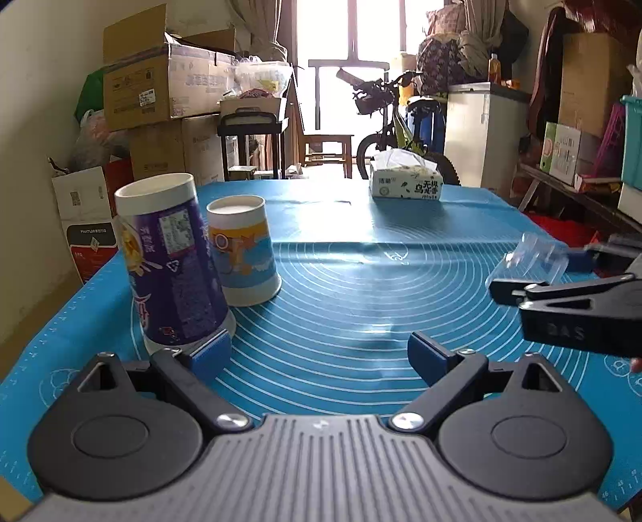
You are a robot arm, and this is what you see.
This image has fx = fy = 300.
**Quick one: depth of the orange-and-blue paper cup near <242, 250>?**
Approx. 237 millimetres

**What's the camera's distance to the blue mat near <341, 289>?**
Approx. 280 millimetres

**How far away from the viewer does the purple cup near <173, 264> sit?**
Approx. 166 millimetres

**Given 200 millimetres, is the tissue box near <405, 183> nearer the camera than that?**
No

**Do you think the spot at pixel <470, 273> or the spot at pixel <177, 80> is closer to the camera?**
The spot at pixel <470, 273>

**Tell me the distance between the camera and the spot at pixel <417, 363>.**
Approx. 128 millimetres

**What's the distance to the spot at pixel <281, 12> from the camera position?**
Approx. 1641 millimetres

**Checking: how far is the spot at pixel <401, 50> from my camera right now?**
Approx. 2415 millimetres

